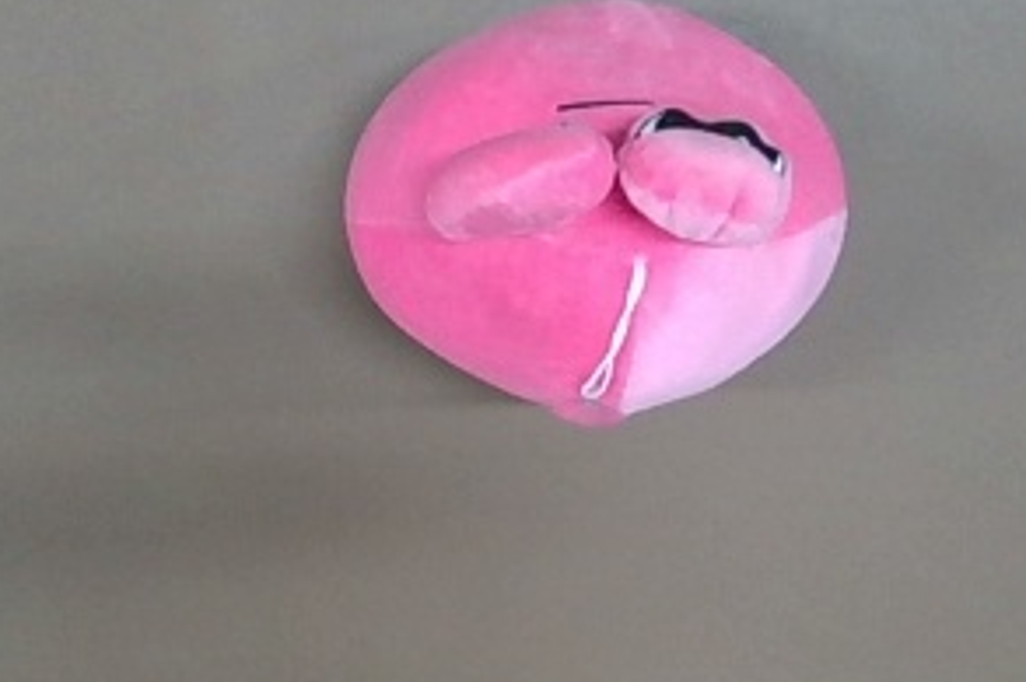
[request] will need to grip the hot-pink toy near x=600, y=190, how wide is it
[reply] Roughly 173 millimetres
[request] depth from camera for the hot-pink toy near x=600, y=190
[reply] Roughly 419 millimetres
